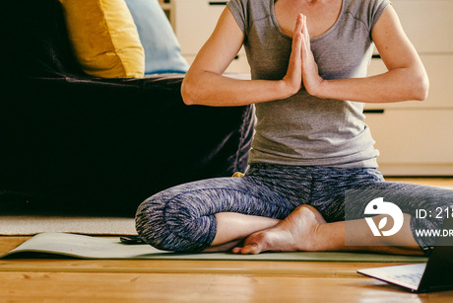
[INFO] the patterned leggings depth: 2.2 meters
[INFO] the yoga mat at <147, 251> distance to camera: 2.2 meters
